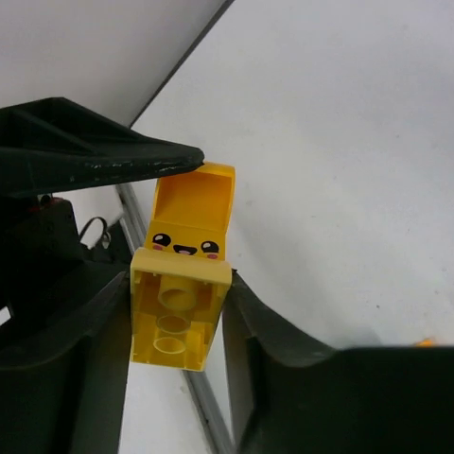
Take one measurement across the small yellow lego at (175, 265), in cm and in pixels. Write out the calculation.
Physical span: about 3.4 cm
Edges: (131, 264), (231, 267)
Apparent span = sqrt((231 - 131)^2 + (267 - 264)^2) = 100 px
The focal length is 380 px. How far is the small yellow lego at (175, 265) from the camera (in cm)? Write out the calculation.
Distance from the camera = focal length * physical span / apparent span = 380 * 3.4 / 100 = 12.9 cm
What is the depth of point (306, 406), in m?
0.046
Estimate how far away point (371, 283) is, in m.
0.347
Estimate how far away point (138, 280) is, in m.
0.129
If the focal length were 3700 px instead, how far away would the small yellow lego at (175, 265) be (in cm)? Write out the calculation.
Distance from the camera = focal length * physical span / apparent span = 3700 * 3.4 / 100 = 125.8 cm
